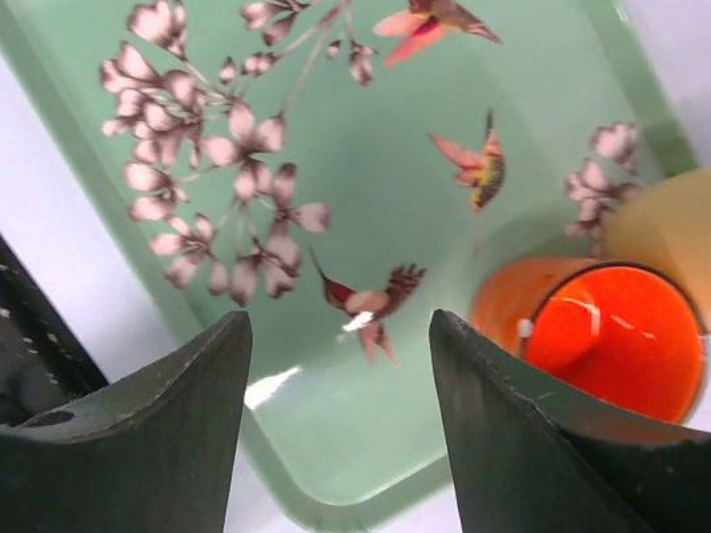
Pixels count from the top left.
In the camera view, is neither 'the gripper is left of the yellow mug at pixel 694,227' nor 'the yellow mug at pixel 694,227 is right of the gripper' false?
Yes
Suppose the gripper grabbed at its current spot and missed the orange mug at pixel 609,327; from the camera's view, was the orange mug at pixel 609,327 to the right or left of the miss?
Right
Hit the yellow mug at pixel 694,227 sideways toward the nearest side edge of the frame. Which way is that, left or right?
Right
